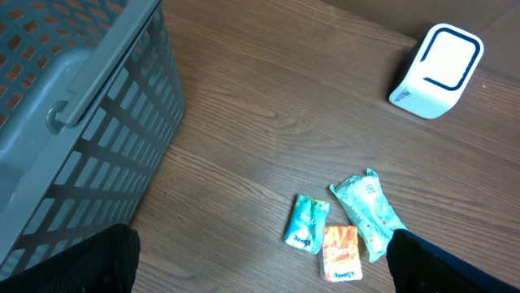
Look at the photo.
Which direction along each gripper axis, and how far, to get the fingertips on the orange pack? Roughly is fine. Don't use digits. right twelve centimetres / down twenty-four centimetres / forward nineteen centimetres
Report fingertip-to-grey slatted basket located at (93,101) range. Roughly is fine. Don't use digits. fourteen centimetres
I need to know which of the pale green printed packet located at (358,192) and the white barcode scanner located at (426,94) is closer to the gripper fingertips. the pale green printed packet
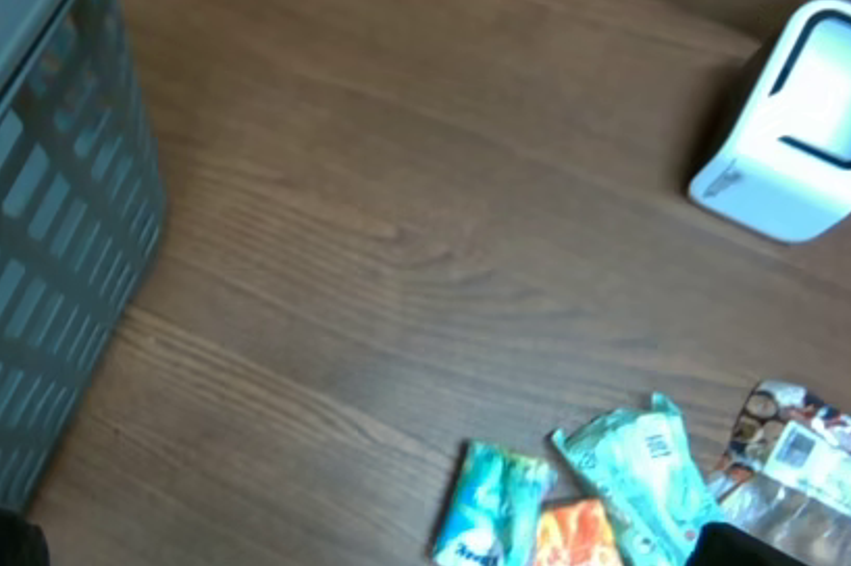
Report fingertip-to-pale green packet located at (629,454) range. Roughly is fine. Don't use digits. thirty-five centimetres
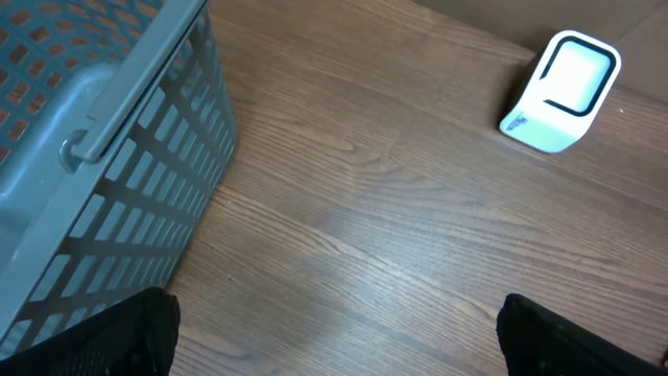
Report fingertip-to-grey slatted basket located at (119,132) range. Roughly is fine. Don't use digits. fourteen centimetres
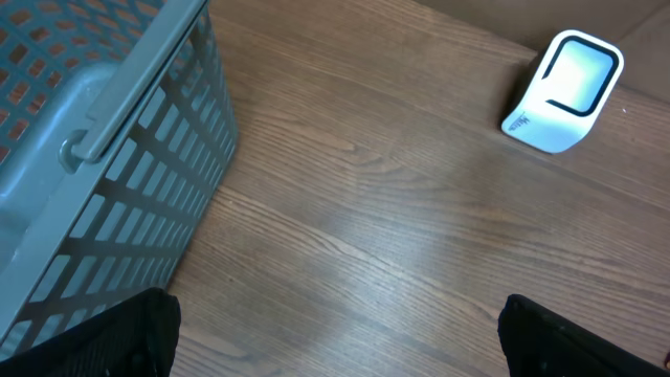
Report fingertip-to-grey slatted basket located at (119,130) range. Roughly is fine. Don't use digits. fourteen centimetres
